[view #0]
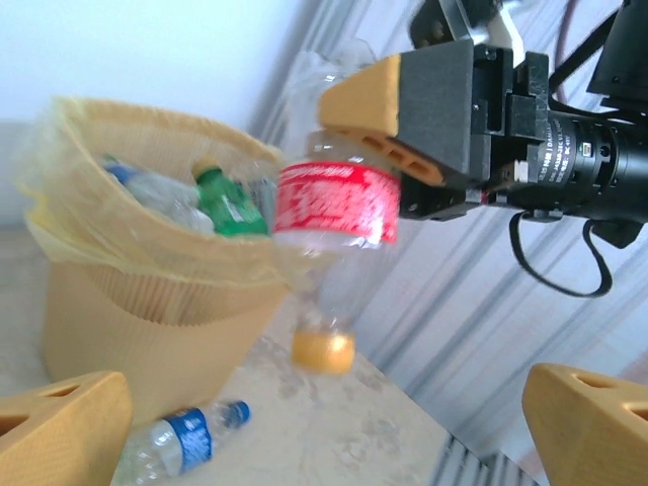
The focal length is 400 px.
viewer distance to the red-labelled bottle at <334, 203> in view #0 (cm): 17
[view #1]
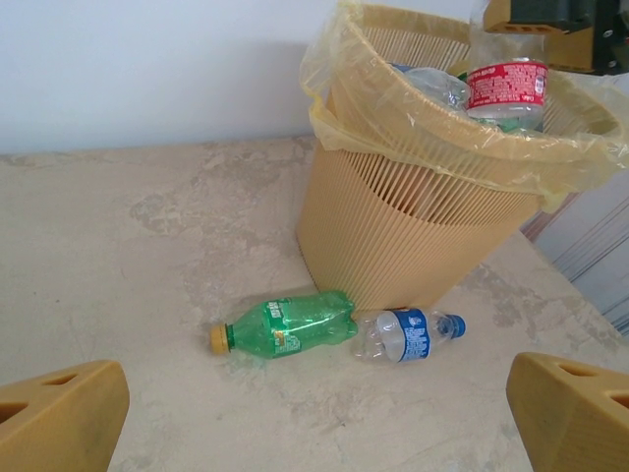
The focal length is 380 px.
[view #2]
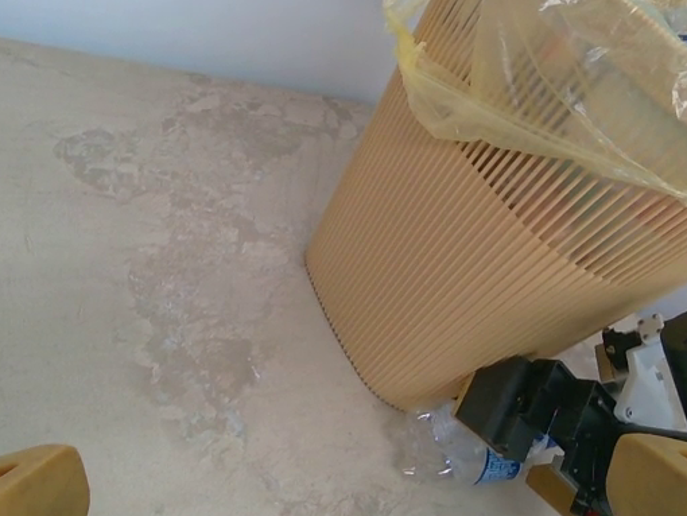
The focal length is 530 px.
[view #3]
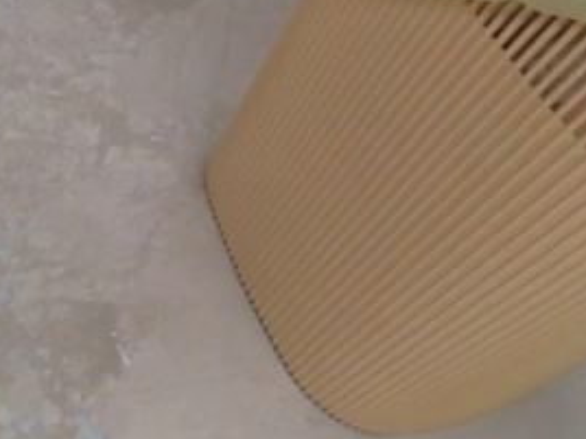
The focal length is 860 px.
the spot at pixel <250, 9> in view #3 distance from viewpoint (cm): 60
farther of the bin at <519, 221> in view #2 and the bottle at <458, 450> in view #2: bottle
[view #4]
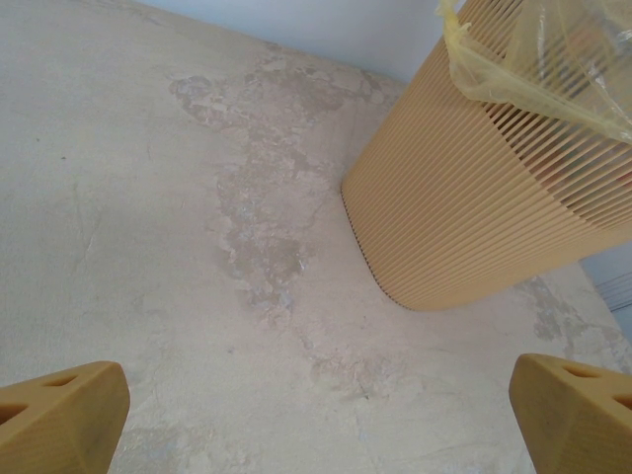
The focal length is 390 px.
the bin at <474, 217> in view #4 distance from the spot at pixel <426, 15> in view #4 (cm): 44
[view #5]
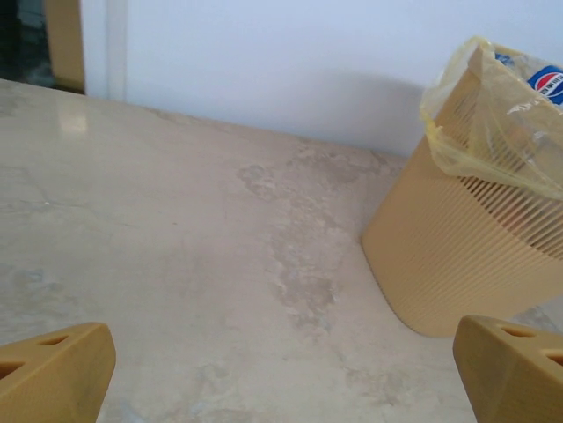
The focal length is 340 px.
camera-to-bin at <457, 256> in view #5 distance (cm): 37
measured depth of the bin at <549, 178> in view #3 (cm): 30
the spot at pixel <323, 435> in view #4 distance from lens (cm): 31
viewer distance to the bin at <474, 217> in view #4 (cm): 30
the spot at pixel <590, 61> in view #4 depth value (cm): 21
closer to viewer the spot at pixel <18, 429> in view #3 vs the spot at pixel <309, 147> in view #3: spot at pixel <18, 429> in view #3
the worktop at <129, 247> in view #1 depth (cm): 48
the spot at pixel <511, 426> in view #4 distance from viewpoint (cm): 40
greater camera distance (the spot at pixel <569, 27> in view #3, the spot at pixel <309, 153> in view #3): spot at pixel <309, 153> in view #3
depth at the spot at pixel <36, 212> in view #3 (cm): 40
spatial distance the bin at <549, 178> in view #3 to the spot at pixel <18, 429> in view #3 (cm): 22
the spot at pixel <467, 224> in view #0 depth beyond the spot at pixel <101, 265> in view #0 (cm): 38
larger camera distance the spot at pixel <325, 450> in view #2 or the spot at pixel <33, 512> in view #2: spot at pixel <325, 450> in view #2
